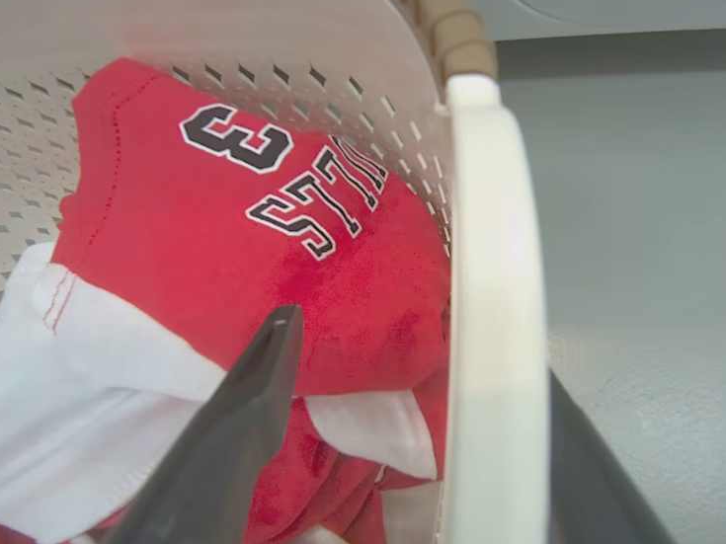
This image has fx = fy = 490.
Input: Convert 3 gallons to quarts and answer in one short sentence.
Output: 3 gallons is 12 quarts.
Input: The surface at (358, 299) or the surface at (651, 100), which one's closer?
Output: surface at (358, 299)
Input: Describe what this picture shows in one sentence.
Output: A gripper reaches over the rim of a white perforated basket holding red and white clothes, with a plain grey surface to the right.
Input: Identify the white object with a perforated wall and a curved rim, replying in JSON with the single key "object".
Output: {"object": "laundry basket"}
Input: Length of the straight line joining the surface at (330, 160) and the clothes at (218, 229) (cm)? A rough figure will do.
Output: 3
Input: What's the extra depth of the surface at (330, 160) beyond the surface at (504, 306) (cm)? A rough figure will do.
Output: 8
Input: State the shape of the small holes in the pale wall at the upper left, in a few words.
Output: Small diamonds
